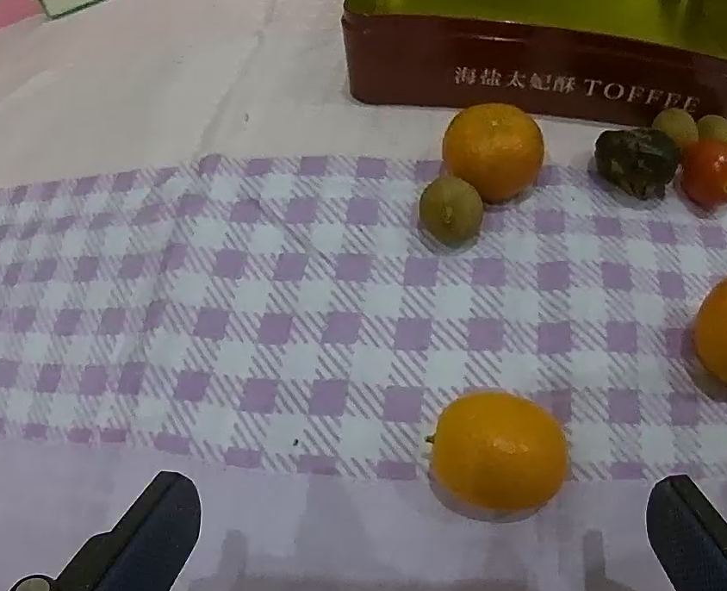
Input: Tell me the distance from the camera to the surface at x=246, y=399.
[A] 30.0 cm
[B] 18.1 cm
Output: B
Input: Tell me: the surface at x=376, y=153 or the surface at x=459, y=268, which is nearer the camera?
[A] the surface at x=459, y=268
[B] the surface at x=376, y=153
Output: A
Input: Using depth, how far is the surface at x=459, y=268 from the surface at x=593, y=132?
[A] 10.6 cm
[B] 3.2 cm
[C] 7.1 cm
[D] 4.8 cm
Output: A
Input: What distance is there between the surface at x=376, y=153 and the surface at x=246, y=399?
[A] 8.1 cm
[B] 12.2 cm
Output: B
